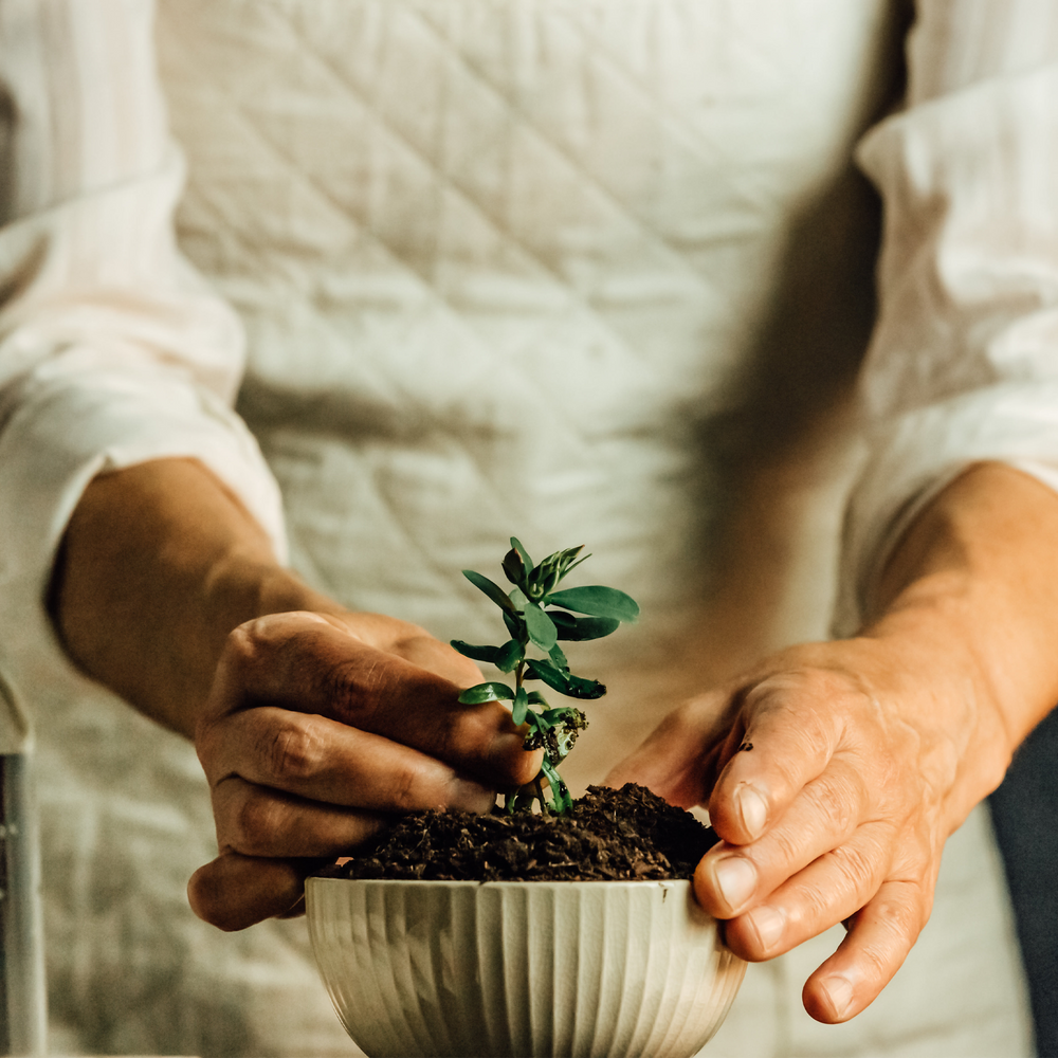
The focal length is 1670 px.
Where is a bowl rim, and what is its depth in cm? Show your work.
Location: (508, 883)
Edge pixels: (305, 880), (689, 883)
Size in the image = √((689 − 305)² + (883 − 880)²) = 384 px
True size ≈ 10.8 cm
Distance = focal length × true size / size in the image = 1670 × 10.8 / 384 = 47.0 cm
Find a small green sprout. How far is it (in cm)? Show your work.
Location: (545, 668)
Edge pixels: (541, 809), (549, 555)
Size in the image = √((549 − 541)² + (809 − 555)²) = 254 px
True size ≈ 7.8 cm
Distance = focal length × true size / size in the image = 1670 × 7.8 / 254 = 51.3 cm
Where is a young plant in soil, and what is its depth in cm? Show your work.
Location: (559, 820)
Edge pixels: (527, 880), (571, 547)
Size in the image = √((571 − 527)² + (880 − 547)²) = 336 px
True size ≈ 10.3 cm
Distance = focal length × true size / size in the image = 1670 × 10.3 / 336 = 51.2 cm
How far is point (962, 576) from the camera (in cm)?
71.3
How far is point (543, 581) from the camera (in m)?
0.52
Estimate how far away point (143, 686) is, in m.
0.76
